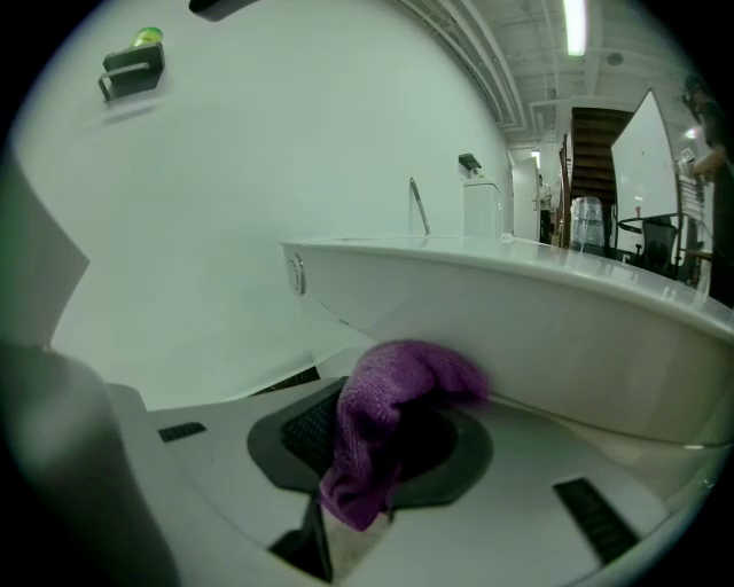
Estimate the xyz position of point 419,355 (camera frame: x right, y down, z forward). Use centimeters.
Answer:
(2.7, 3.5, 9.1)

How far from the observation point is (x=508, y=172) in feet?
7.888

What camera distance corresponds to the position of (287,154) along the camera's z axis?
0.387m

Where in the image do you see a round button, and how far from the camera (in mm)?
(297, 272), 181 mm

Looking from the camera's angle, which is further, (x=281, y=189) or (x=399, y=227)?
(x=399, y=227)

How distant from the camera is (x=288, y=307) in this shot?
0.492m

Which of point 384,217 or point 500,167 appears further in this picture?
point 500,167

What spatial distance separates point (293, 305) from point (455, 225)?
45.29 inches

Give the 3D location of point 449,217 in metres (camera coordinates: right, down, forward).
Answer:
(0.509, -0.484, 1.014)

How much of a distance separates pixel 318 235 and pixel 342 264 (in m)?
0.433

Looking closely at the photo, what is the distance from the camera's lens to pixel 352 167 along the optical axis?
1.743ft

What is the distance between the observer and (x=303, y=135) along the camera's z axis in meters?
0.397

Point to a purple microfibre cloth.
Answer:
(383,394)

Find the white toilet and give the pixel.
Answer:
[551, 321]

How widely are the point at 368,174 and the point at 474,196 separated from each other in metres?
0.428

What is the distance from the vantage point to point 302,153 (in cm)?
41.3

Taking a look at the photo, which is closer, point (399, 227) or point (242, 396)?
point (242, 396)

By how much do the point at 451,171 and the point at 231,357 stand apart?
1.484 m

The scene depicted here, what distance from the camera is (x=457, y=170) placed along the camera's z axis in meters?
1.017

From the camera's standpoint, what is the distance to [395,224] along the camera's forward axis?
2.353 feet
